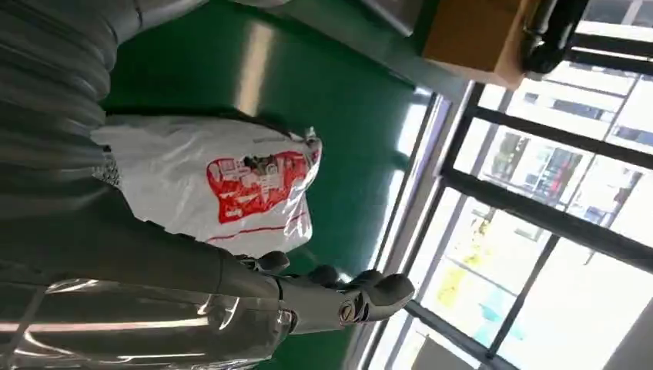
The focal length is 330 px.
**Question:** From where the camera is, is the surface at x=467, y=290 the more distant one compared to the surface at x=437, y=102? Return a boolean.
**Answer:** true

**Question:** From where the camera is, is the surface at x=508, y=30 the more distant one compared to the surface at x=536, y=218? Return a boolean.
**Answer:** false

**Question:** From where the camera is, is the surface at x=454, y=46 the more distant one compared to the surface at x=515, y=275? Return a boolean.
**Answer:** false

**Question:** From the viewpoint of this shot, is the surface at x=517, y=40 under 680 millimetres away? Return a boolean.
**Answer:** true

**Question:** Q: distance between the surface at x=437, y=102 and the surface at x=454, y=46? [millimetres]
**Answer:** 222 millimetres

